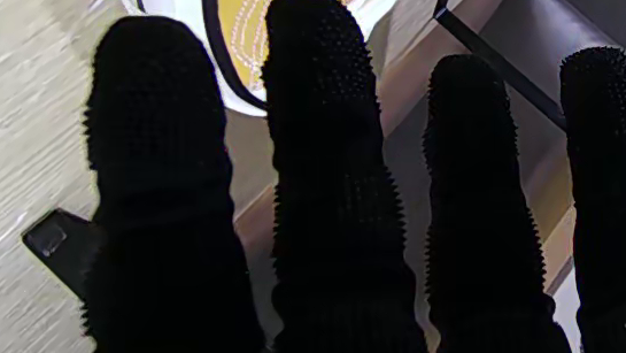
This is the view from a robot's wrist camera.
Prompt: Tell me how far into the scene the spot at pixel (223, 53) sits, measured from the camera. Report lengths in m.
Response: I'd say 0.179 metres.

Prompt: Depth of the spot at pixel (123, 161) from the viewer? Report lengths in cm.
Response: It's roughly 8.6 centimetres from the lens.

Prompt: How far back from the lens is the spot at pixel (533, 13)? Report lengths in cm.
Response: It's roughly 53.4 centimetres from the lens.

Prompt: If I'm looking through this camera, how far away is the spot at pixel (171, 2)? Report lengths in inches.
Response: It's roughly 6.3 inches from the lens.

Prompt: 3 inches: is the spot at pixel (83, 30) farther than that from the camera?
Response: Yes

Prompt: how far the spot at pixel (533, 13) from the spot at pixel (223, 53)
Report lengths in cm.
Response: 43.3 centimetres or so.

